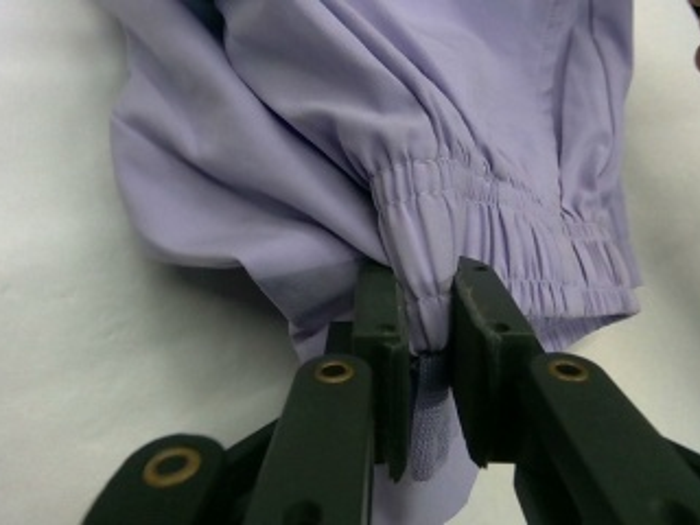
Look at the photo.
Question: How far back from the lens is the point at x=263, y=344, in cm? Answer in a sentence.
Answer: By my estimate, the point at x=263, y=344 is 14.9 centimeters from the camera.

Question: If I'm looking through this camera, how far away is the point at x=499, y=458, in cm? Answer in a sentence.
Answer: The picture puts the point at x=499, y=458 at a depth of 7.6 centimeters.

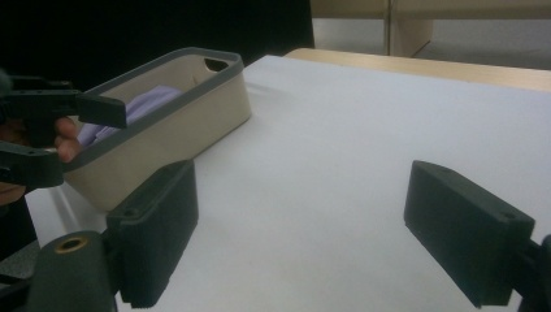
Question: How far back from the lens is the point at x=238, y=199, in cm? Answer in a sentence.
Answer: By my estimate, the point at x=238, y=199 is 30.5 centimeters from the camera.

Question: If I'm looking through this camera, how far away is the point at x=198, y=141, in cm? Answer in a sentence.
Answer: The picture puts the point at x=198, y=141 at a depth of 37.8 centimeters.

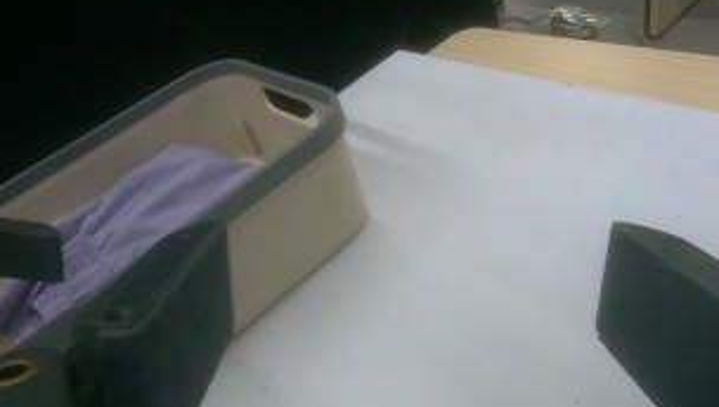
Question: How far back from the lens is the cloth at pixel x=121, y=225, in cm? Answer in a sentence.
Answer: By my estimate, the cloth at pixel x=121, y=225 is 37.8 centimeters from the camera.

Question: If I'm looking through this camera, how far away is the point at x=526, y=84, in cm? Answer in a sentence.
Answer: The picture puts the point at x=526, y=84 at a depth of 42.0 centimeters.

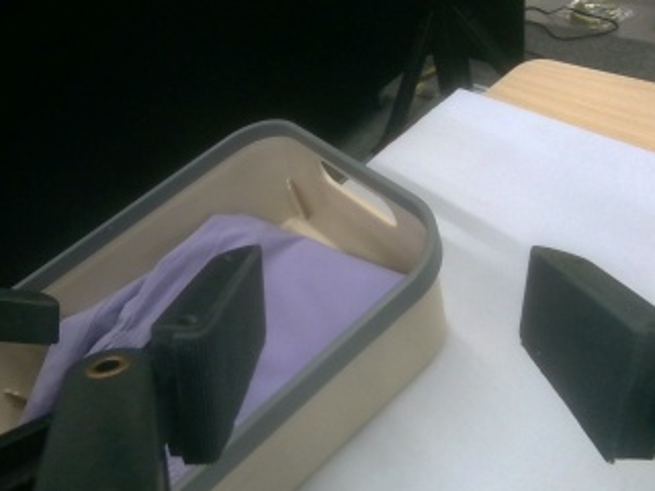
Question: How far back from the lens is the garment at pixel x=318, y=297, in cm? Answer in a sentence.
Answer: By my estimate, the garment at pixel x=318, y=297 is 28.6 centimeters from the camera.

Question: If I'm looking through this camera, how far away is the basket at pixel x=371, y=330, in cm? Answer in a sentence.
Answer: The picture puts the basket at pixel x=371, y=330 at a depth of 18.7 centimeters.

